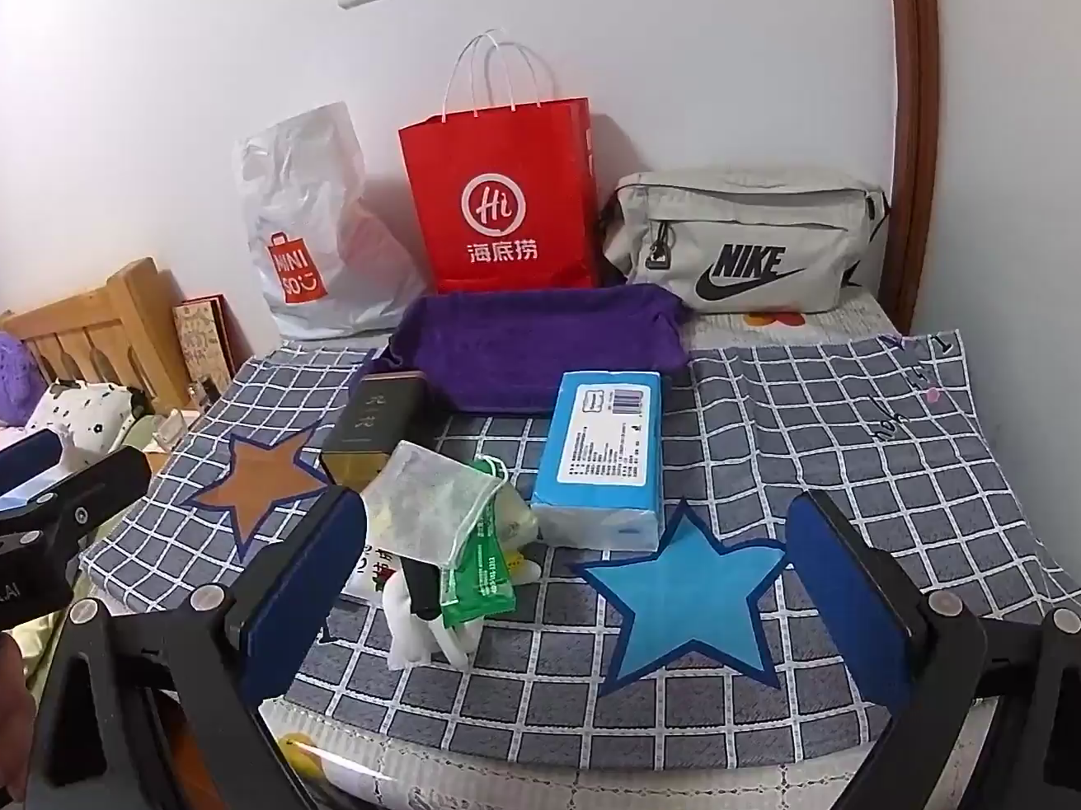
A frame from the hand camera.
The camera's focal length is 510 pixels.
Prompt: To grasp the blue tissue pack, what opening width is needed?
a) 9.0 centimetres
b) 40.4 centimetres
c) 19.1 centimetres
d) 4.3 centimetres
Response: a)

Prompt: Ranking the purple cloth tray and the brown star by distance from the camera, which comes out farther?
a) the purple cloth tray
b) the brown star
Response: a)

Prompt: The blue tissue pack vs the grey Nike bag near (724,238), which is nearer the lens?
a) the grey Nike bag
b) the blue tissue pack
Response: b)

